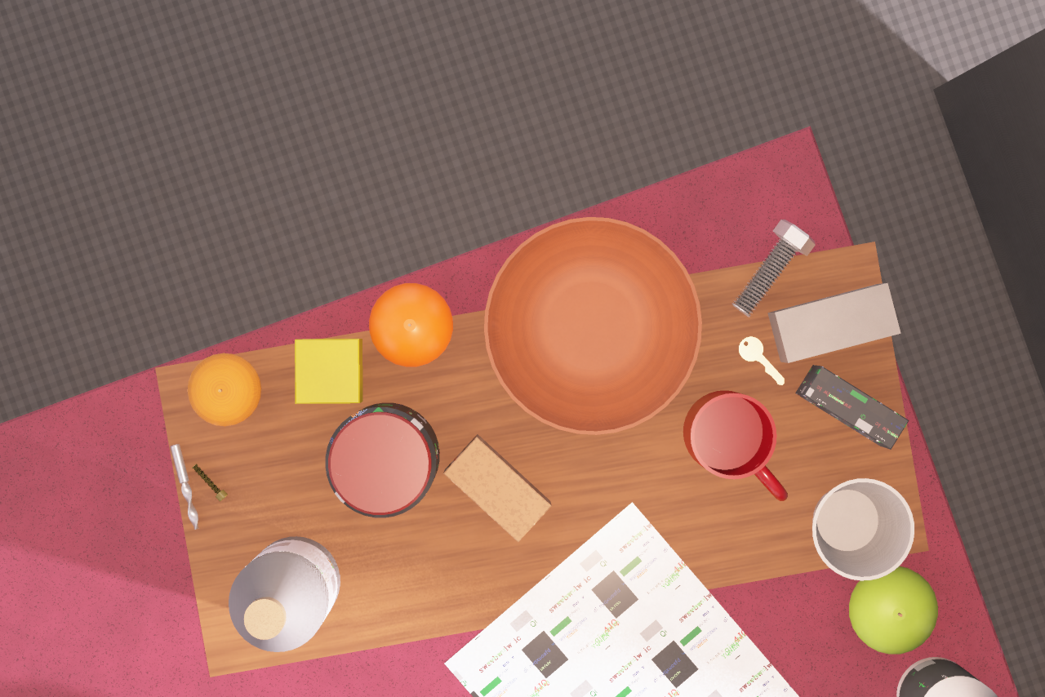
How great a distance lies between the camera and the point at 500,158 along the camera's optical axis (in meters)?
2.964

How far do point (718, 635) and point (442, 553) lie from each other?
0.244m

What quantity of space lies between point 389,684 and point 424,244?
75.3cm

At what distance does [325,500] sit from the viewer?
2.323m

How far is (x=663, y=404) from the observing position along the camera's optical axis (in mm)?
2283

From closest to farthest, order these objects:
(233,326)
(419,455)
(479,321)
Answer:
(419,455)
(479,321)
(233,326)

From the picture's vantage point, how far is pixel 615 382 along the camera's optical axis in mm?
2317

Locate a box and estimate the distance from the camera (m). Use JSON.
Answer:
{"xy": [497, 488], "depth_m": 2.259}

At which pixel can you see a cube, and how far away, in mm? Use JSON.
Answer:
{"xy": [328, 370], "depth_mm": 2268}

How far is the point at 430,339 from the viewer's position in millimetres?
2262

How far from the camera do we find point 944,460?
2.969m

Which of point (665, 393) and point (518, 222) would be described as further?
point (518, 222)

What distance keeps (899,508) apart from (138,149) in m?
1.078

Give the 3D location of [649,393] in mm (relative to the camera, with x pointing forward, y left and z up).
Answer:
(2302, -107, -38)

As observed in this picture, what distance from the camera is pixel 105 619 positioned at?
91.44 inches

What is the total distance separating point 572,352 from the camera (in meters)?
2.319

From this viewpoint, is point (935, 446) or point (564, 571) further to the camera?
point (935, 446)

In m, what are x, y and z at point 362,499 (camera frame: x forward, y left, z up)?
(2.173, 0.127, -0.120)

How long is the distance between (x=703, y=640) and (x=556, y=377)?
0.840 feet
